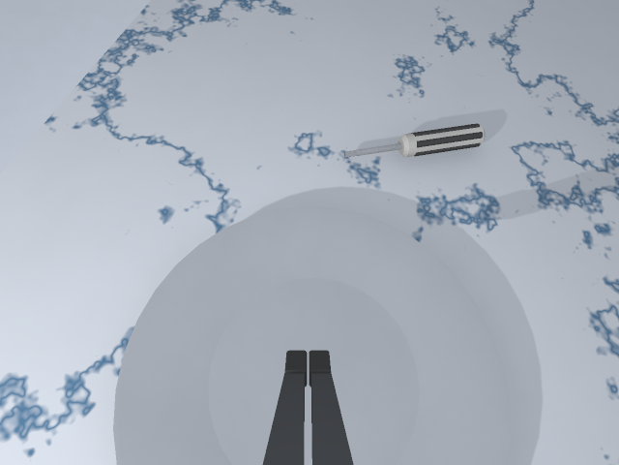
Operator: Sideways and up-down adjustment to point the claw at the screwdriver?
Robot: Right 10.2 cm, up 8.3 cm.
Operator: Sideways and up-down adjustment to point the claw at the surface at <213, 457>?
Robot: Left 5.5 cm, down 8.5 cm.
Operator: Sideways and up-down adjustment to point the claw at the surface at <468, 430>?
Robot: Right 9.6 cm, down 7.5 cm.
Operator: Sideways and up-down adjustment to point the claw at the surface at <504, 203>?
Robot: Right 16.4 cm, up 3.4 cm.
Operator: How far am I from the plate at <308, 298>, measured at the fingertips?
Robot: Roughly 9.3 cm.
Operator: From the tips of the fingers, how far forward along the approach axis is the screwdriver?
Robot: Roughly 17.2 cm.
